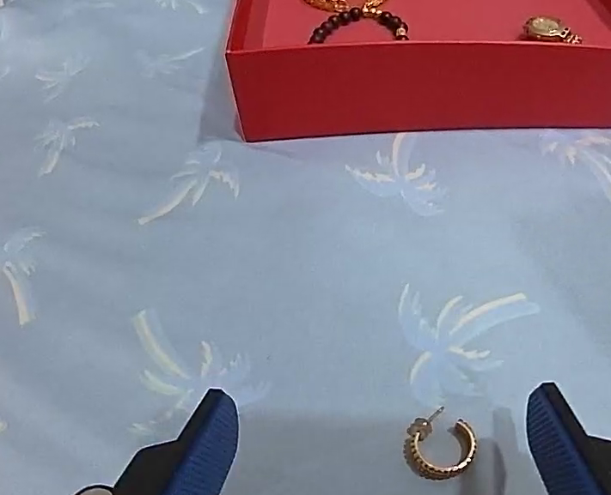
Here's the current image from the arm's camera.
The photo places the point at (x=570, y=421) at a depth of 3.6 in.
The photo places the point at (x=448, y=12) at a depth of 11.8 in.
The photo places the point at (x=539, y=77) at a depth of 8.0 in.
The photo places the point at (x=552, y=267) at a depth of 6.7 in.
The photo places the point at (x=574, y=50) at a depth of 7.5 in.
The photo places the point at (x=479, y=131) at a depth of 9.0 in.
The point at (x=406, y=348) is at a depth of 6.1 in.
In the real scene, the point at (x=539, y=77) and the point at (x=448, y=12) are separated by 4.8 in, point to point.
